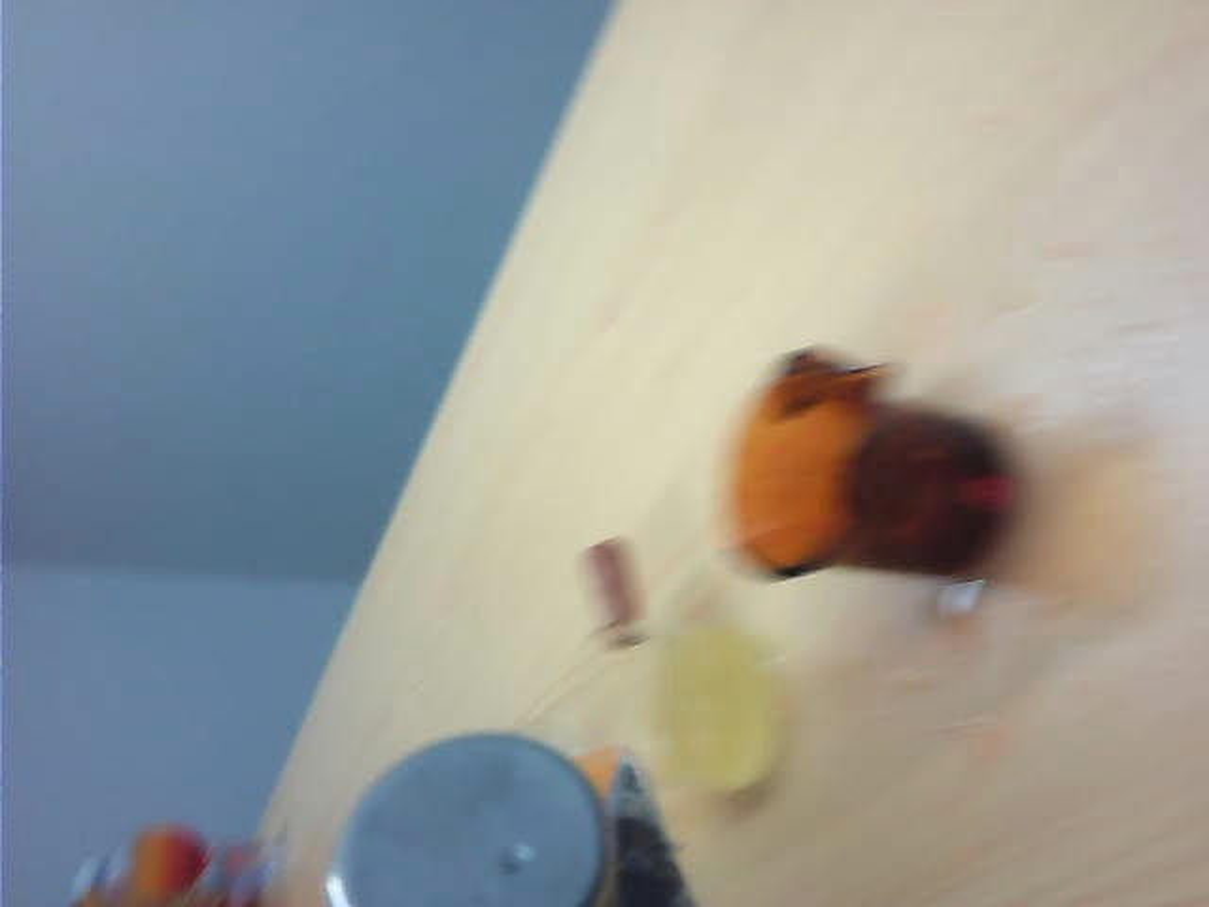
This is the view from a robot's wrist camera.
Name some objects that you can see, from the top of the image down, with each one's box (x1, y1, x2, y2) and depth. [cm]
small brown object: [584, 539, 642, 644], 36.5 cm
yellow disc: [656, 624, 782, 792], 31.9 cm

